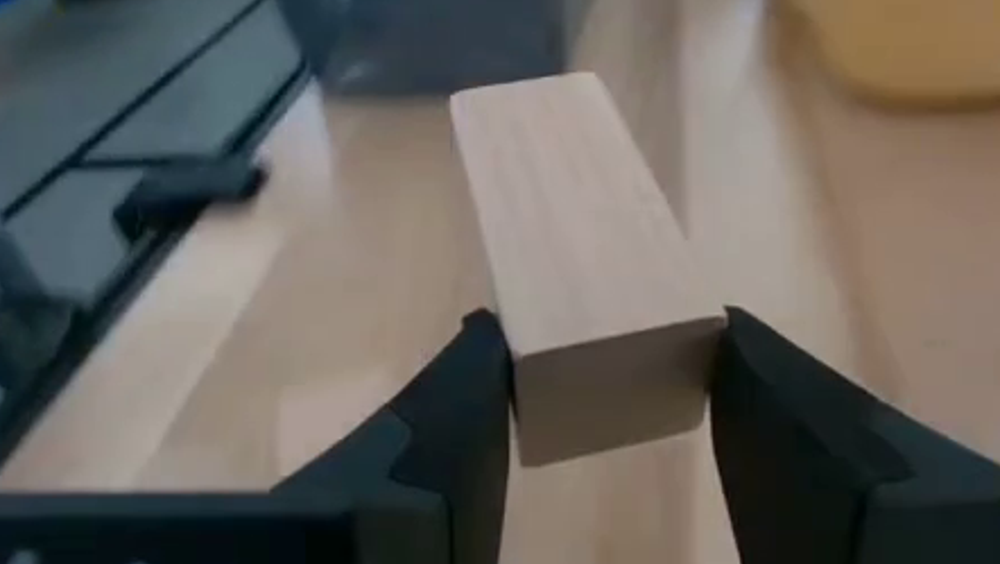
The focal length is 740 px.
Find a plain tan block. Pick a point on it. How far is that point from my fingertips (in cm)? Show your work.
Where the fingertips would meet: at (595, 344), depth: about 10.9 cm
Plain tan block: at (609, 313), depth: about 9.7 cm
Forward = object depth - fingertip depth = 9.7 - 10.9 = -1.2 cm
Right of the fingertips: about 0.1 cm
Down from the fingertips: about -0.6 cm
Distance = sqrt(forward^2 + right^2 + down^2) = sqrt((-1.2)^2 + 0.1^2 + (-0.6)^2) = 1.3 cm
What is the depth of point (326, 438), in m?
0.17
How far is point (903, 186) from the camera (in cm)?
23.1
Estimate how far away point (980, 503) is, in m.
0.05
